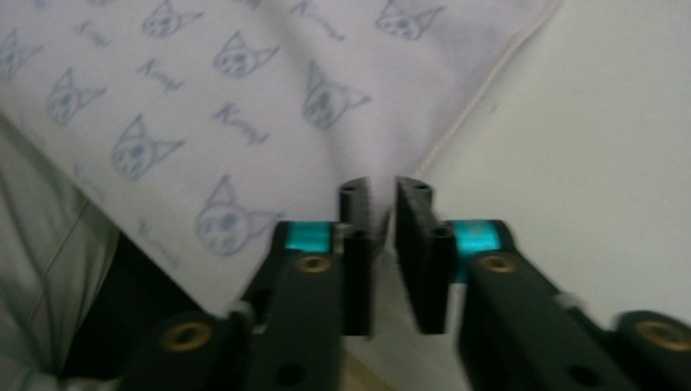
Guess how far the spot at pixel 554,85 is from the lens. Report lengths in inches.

5.4 in

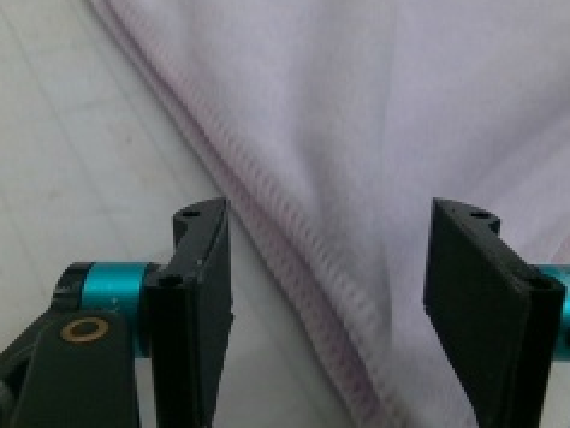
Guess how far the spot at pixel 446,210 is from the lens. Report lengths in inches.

3.7 in

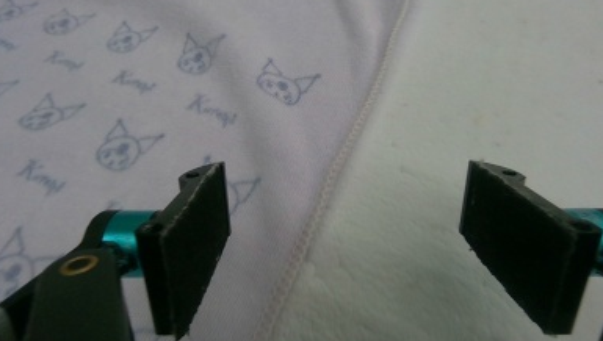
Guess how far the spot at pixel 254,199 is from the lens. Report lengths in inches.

5.2 in

